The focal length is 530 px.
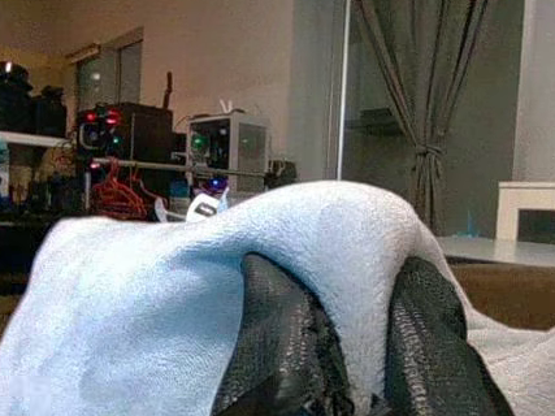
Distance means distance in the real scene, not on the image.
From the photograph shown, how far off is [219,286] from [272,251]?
20mm

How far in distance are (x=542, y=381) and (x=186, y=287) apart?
0.068m

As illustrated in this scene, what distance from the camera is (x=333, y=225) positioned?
0.263ft

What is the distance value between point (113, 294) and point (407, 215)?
69mm

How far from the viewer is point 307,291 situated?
76mm

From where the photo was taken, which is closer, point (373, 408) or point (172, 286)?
point (373, 408)

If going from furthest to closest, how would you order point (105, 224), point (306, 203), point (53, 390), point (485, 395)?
point (105, 224) → point (53, 390) → point (306, 203) → point (485, 395)

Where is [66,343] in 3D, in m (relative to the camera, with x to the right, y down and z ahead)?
(-0.051, 0.033, 0.130)

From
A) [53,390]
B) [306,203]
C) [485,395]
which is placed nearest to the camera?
[485,395]

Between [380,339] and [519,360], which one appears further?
[519,360]

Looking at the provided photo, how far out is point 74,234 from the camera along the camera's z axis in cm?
18.1

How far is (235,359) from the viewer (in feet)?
0.222

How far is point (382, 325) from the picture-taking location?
69 millimetres

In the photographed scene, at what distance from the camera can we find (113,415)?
0.357 feet

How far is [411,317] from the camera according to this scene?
0.227ft

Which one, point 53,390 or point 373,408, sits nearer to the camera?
point 373,408

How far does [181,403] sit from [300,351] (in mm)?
48

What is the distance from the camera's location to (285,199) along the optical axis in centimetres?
9.2

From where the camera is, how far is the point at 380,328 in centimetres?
6.8

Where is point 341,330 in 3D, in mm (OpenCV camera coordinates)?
(8, 16, 69)

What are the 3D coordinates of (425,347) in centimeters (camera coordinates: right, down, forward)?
(1.8, 1.7, 6.5)

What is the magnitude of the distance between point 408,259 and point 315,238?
0.60 inches

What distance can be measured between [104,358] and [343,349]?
0.067m
